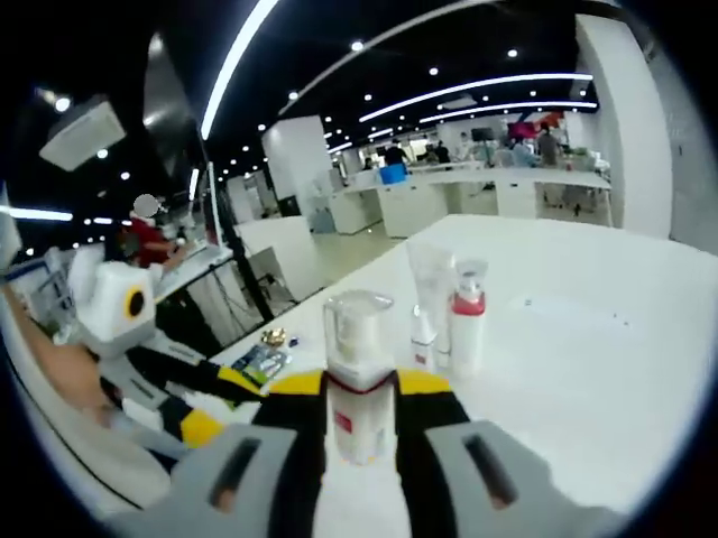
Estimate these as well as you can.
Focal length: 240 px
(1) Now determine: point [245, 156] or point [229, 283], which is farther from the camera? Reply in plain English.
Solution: My answer is point [245, 156].
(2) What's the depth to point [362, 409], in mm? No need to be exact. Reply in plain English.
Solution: That's 99 mm.
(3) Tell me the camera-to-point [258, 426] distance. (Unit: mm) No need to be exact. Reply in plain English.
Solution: Somewhere near 61 mm.
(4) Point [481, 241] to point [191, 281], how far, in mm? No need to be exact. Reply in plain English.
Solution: I'd say 843 mm.
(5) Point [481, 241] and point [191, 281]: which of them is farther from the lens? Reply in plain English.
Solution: Farther: point [481, 241]
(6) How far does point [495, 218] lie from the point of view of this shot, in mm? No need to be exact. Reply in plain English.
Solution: Somewhere near 849 mm.
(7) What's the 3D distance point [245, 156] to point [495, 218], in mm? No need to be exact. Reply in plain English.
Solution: Somewhere around 5384 mm.
